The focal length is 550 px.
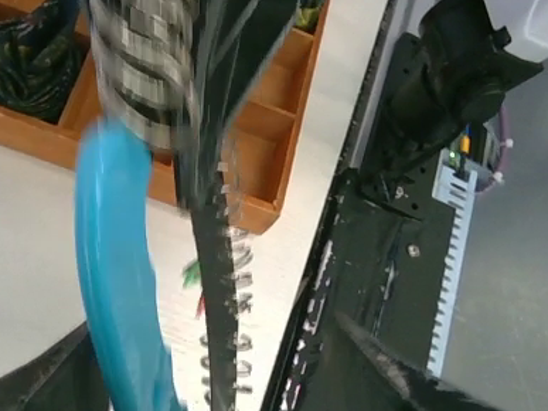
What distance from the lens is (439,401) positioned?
8.7 centimetres

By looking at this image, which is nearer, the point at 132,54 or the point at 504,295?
the point at 132,54

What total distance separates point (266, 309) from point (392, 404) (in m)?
0.357

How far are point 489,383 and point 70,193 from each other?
38.4cm

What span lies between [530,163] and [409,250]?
194 millimetres

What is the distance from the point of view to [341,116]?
21.11 inches

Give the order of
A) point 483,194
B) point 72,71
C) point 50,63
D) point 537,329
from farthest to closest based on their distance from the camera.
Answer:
point 483,194
point 537,329
point 72,71
point 50,63

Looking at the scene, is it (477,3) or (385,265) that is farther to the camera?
(385,265)

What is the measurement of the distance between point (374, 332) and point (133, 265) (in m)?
0.384

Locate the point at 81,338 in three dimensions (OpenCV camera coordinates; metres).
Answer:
(-0.043, 0.030, 0.119)

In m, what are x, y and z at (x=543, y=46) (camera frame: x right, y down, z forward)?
(0.184, -0.109, 0.406)

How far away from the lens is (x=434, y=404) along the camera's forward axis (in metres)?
0.085

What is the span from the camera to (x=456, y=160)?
1.841ft

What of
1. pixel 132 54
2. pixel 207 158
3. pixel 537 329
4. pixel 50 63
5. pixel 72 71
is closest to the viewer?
pixel 132 54

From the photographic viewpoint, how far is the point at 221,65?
151 mm

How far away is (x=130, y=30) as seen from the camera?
4.51 inches

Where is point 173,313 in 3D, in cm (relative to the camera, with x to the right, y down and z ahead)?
(-7.6, 8.2, 40.8)

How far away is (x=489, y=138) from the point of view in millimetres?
585

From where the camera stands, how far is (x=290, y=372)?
1.388ft

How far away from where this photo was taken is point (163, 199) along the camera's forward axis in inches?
17.02

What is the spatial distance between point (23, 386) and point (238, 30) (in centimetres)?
10.6

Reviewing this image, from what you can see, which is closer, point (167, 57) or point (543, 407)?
point (167, 57)

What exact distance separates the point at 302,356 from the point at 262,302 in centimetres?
5.2
